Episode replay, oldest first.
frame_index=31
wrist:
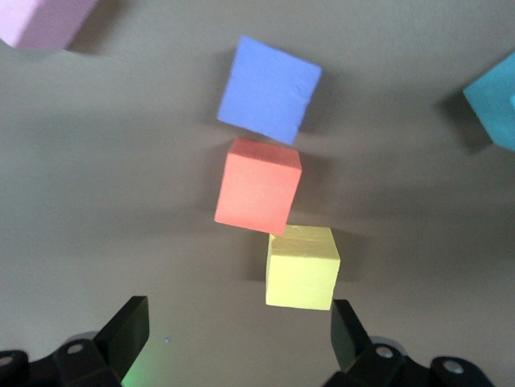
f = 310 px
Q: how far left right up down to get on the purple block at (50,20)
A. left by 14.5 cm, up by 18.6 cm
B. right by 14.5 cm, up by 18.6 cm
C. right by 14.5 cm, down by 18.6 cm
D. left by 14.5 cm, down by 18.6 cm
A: A. left by 14.5 cm, up by 18.6 cm
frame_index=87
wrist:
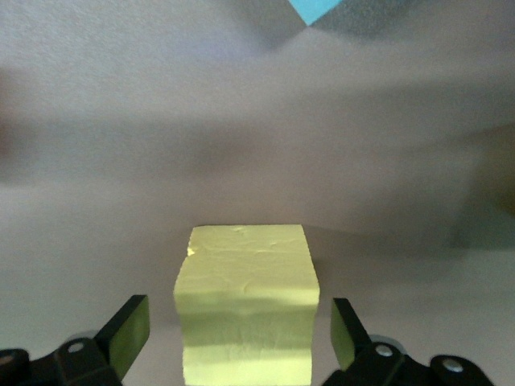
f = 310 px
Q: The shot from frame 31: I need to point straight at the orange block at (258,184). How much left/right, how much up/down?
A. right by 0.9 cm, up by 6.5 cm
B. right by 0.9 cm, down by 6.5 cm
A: A. right by 0.9 cm, up by 6.5 cm
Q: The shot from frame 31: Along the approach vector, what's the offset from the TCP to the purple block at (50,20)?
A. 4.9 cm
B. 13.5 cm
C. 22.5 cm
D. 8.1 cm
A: D. 8.1 cm
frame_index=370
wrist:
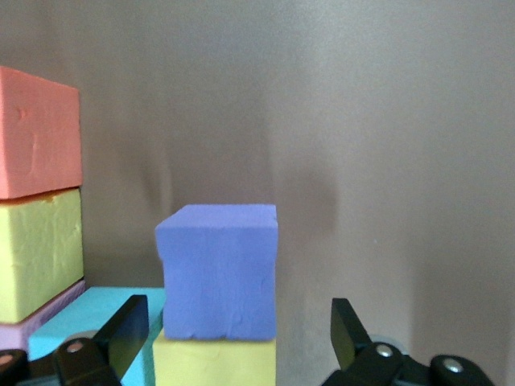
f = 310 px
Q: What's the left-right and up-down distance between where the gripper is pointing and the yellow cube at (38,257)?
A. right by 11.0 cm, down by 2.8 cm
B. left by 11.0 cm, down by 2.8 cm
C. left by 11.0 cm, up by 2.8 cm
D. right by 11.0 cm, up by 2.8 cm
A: C. left by 11.0 cm, up by 2.8 cm
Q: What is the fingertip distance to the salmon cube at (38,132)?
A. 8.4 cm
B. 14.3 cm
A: B. 14.3 cm
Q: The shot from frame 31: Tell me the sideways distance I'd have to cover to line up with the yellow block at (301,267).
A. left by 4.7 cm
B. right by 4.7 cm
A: B. right by 4.7 cm
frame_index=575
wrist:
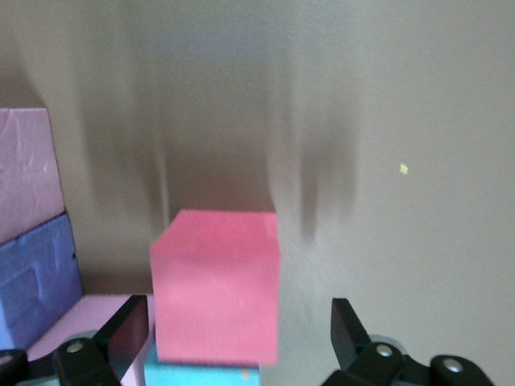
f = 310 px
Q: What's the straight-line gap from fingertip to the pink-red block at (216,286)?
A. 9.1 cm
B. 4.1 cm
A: B. 4.1 cm
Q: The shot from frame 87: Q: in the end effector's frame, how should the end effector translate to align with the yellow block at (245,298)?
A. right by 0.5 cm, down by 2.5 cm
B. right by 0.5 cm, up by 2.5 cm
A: B. right by 0.5 cm, up by 2.5 cm
